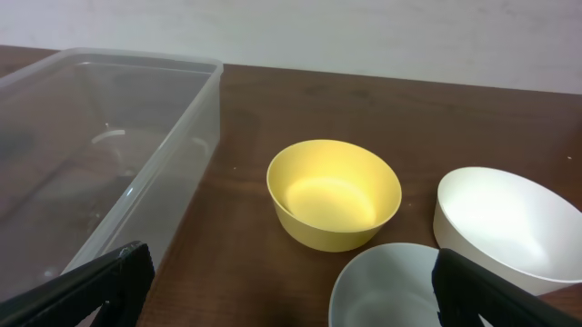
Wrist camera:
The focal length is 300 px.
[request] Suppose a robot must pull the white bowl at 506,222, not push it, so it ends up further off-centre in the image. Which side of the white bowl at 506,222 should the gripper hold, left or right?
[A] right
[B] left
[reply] A
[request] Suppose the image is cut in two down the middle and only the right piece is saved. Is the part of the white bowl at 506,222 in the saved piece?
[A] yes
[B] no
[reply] A
